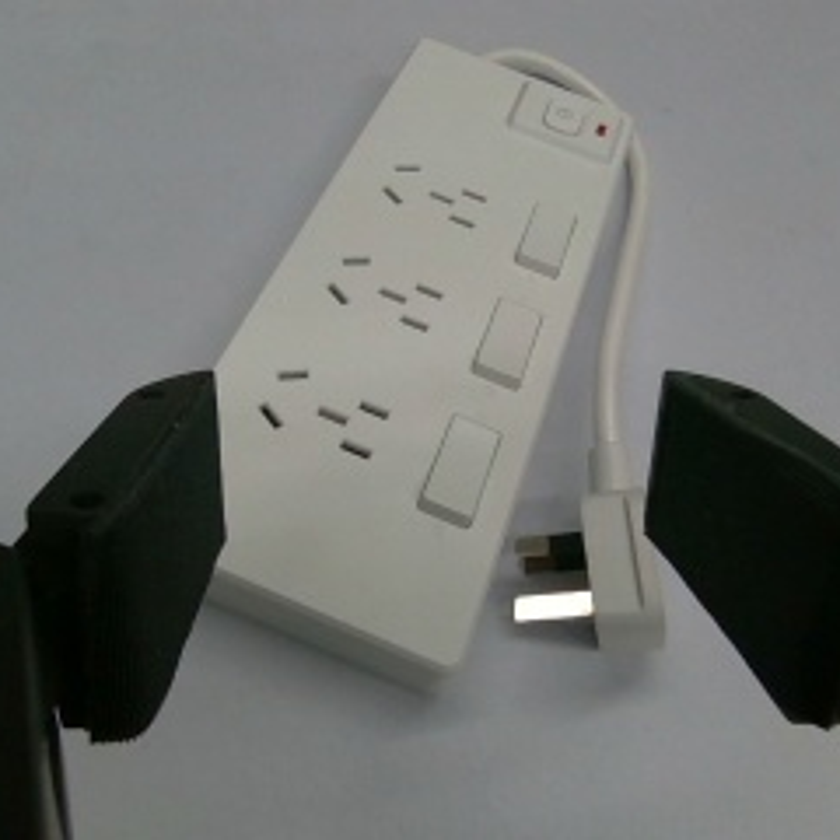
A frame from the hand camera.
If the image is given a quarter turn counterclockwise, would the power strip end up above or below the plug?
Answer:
below
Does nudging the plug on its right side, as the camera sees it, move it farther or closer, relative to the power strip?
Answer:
closer
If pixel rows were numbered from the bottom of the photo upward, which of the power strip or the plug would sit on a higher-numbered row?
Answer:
the power strip
